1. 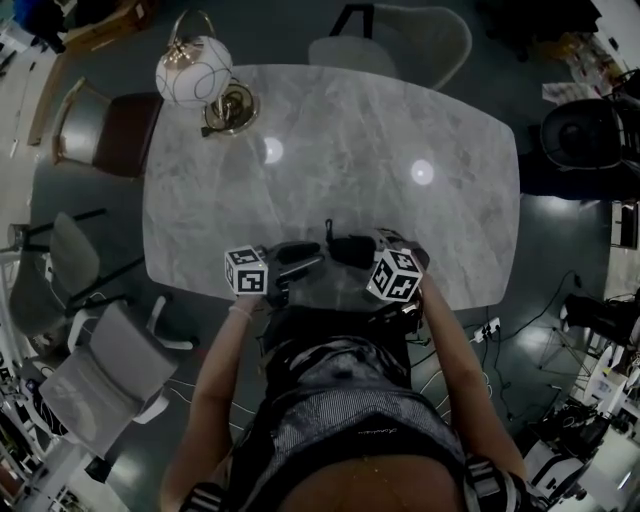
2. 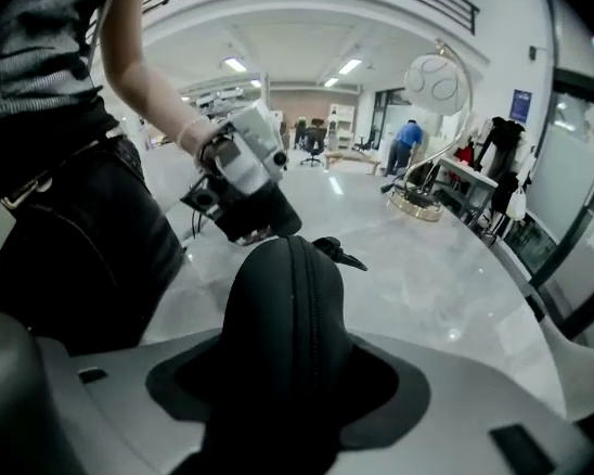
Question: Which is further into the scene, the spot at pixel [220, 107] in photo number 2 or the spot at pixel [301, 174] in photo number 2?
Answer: the spot at pixel [220, 107] in photo number 2

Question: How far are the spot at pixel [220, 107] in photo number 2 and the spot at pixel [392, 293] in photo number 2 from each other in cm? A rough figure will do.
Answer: 253cm

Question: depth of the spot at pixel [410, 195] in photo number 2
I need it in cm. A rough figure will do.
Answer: 35cm

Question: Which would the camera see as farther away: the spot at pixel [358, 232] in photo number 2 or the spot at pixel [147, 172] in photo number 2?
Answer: the spot at pixel [147, 172] in photo number 2

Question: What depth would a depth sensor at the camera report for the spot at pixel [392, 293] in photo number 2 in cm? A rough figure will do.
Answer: 19cm

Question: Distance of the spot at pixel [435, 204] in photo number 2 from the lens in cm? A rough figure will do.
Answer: 34cm

